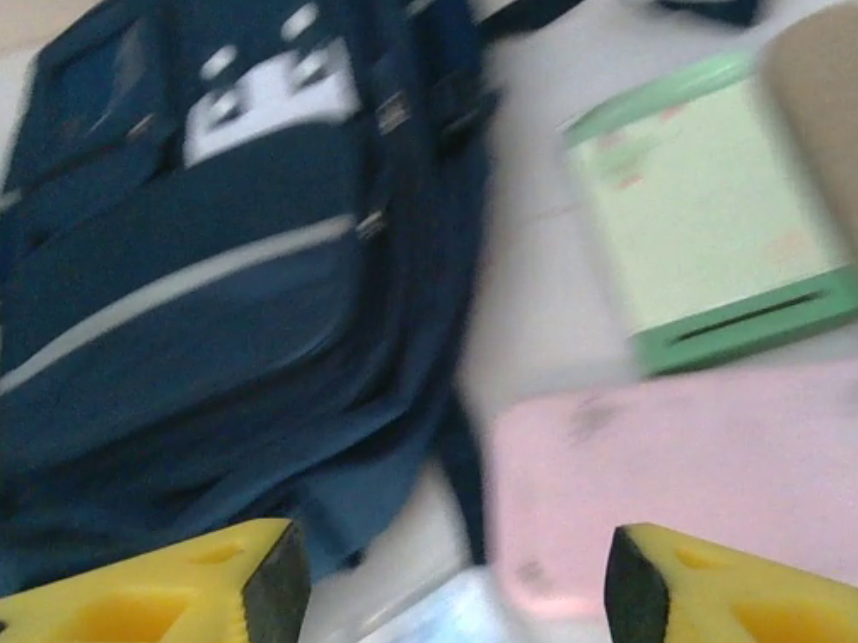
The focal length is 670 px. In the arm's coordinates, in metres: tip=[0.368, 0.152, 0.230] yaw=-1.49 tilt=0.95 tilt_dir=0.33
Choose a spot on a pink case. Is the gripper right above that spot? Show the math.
Pink case: pixel (758, 469)
Where the gripper would land: (613, 601)
Gap right in the picture ≈ 0.056 m
Gap up in the picture ≈ 0.044 m
Picture right, in the arm's axes = (cos(yaw), sin(yaw)) = (cos(-1.49), sin(-1.49)) = (0.081, -0.997)
Picture up, in the arm's axes = (-sin(yaw), cos(yaw)) = (0.997, 0.081)
Move = gap right × picture right + gap up × picture up = 0.056 × (0.081, -0.997) + 0.044 × (0.997, 0.081) = (0.048, -0.052) m
Goal = tip + move = (0.368, 0.152) + (0.048, -0.052) = (0.416, 0.100) m
Length of the move = √(0.048² + (-0.052)²) = 0.071 m
Lined up (within 0.02 m)? 0.071 ≥ 0.02, so no
